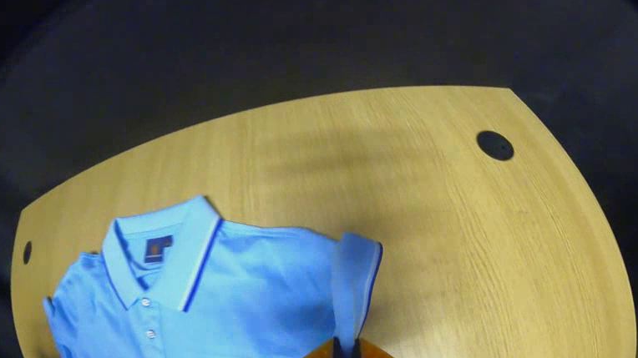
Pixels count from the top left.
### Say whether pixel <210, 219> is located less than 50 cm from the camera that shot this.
yes

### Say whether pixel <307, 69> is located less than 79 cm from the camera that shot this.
yes

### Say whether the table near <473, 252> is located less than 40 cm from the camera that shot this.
yes

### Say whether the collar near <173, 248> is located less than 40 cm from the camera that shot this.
yes

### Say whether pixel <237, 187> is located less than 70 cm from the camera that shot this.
yes

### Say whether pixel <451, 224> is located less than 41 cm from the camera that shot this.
yes

